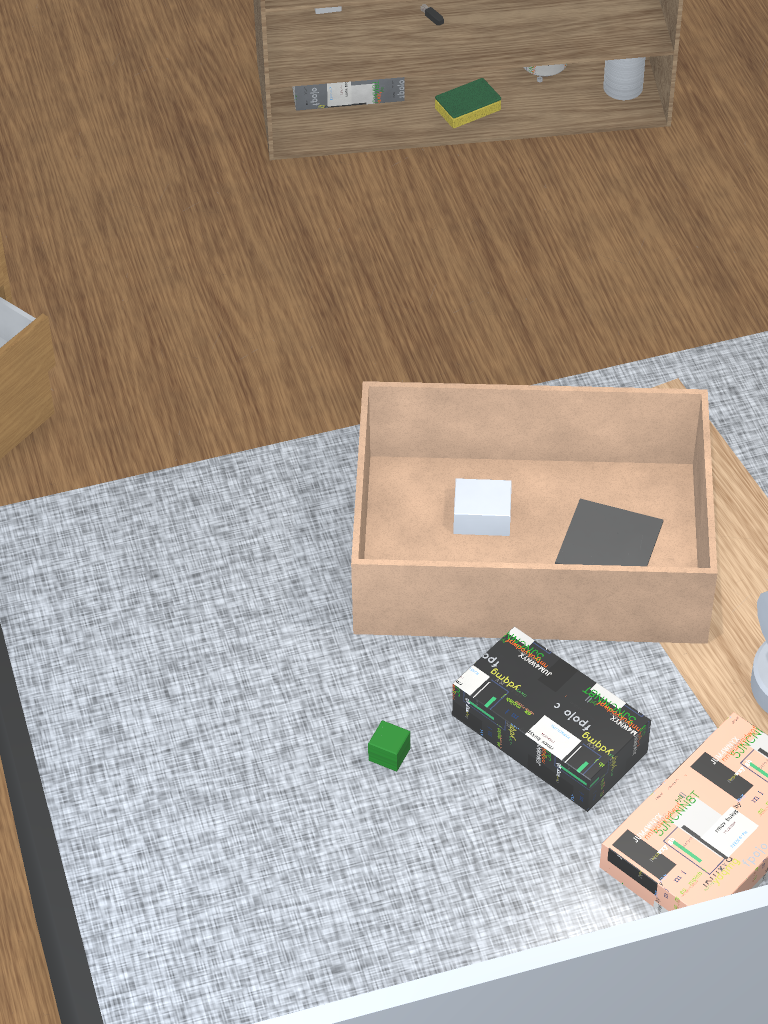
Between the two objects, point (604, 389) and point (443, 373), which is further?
point (443, 373)

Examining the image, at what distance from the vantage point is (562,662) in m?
2.683

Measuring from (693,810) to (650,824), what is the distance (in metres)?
0.047

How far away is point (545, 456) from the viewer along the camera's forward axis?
9.615 ft

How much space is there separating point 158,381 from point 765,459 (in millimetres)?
1516

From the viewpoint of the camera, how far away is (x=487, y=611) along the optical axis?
2743 millimetres

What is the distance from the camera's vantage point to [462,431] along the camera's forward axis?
114.34 inches

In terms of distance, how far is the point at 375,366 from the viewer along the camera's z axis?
13.888 feet

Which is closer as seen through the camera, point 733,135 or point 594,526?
point 594,526

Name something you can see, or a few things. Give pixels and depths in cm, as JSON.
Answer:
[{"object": "box", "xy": [551, 718], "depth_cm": 263.8}, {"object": "tile", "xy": [608, 536], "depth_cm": 285.8}]

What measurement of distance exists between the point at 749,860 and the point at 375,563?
49.2cm

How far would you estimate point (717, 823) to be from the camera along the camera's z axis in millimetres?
2568

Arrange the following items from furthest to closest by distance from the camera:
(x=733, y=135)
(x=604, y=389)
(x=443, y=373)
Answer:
(x=733, y=135)
(x=443, y=373)
(x=604, y=389)

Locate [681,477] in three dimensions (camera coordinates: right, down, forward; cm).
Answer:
(33.6, -3.9, 291.8)

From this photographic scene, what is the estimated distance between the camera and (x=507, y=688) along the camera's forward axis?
2.662 metres

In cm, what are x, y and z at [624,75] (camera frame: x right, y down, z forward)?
(42.8, -77.6, 459.6)

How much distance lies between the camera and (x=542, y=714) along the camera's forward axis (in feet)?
8.664

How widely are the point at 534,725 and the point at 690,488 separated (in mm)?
414
